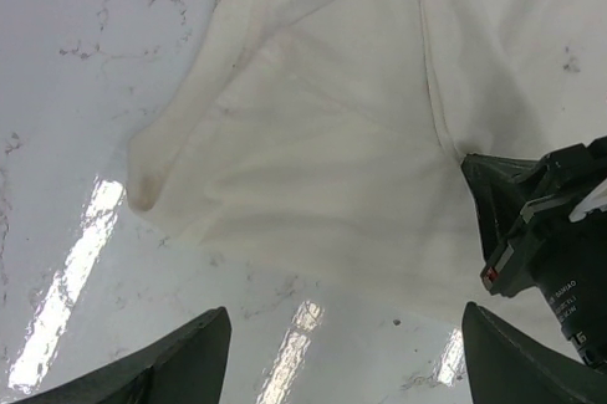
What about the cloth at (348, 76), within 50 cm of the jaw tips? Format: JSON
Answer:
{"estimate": true}
